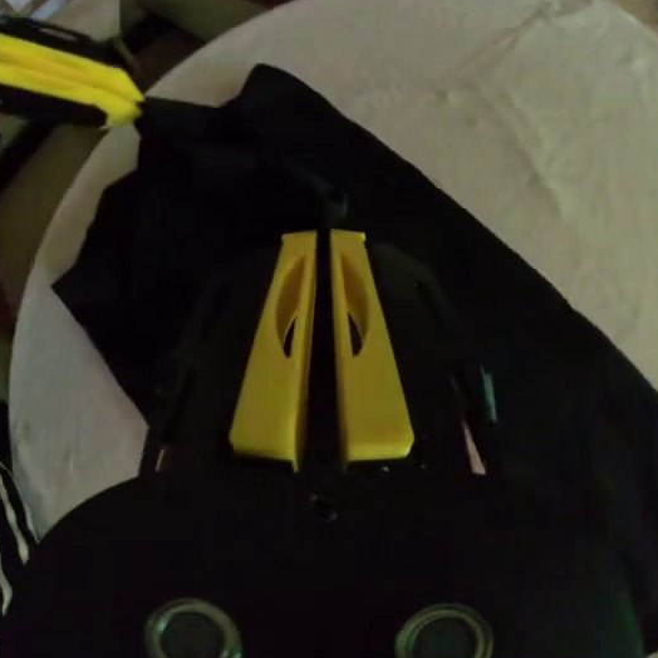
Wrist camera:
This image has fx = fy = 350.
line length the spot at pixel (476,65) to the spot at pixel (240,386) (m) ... 0.383
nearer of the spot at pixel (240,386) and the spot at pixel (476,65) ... spot at pixel (240,386)
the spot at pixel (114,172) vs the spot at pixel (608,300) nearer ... spot at pixel (608,300)
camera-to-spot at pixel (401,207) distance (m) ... 0.259
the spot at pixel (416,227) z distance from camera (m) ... 0.258
